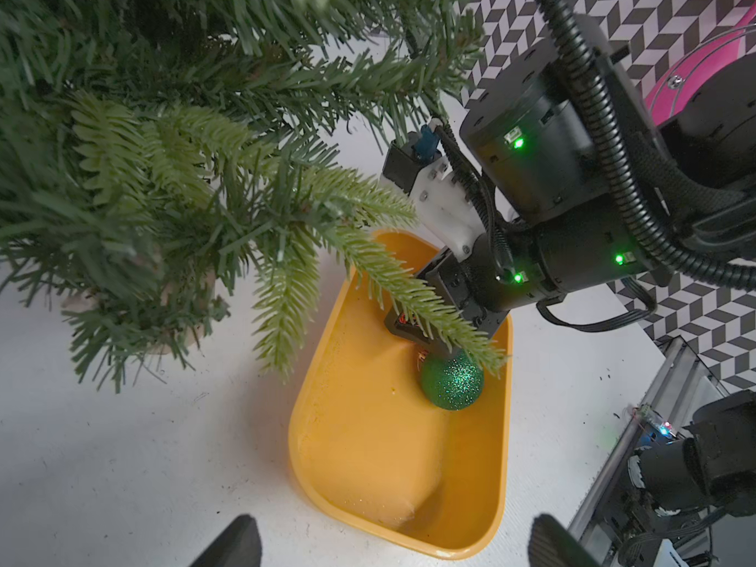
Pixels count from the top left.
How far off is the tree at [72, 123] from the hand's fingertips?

4.9 inches.

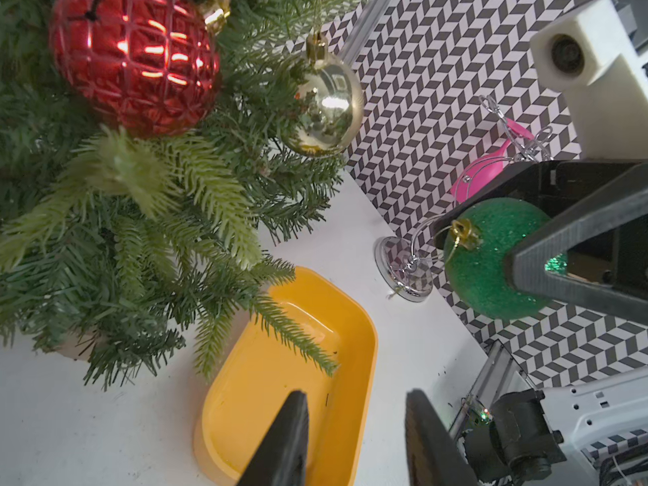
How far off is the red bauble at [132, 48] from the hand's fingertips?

4.6 inches.

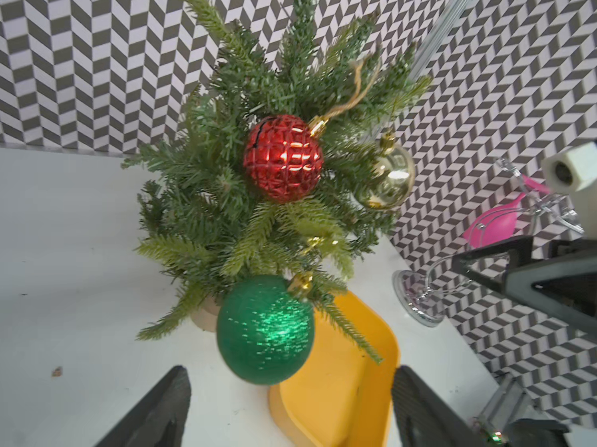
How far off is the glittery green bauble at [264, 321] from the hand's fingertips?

2.2 inches.

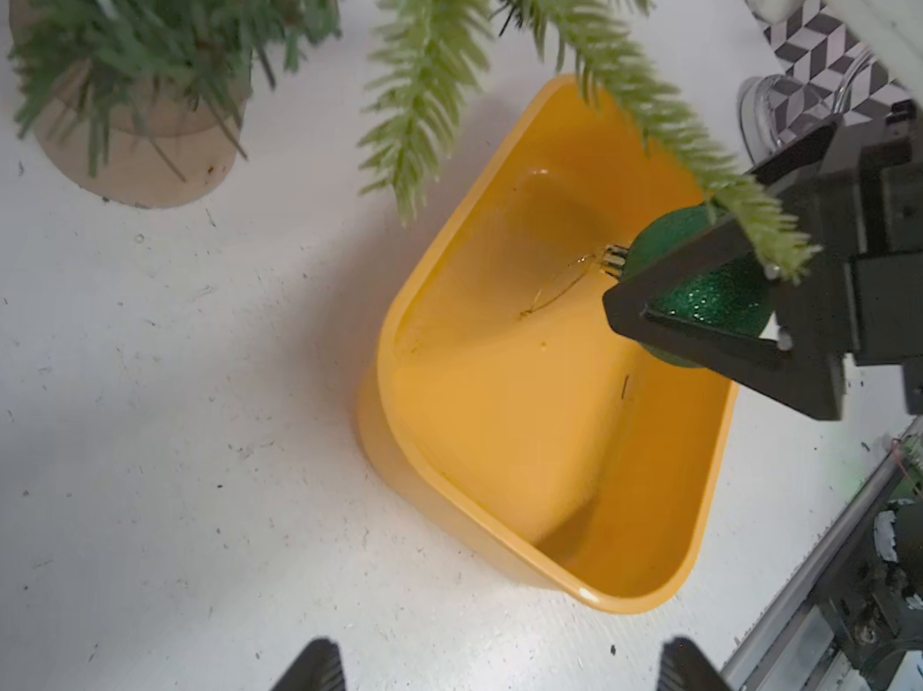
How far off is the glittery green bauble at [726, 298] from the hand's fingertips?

5.9 inches.

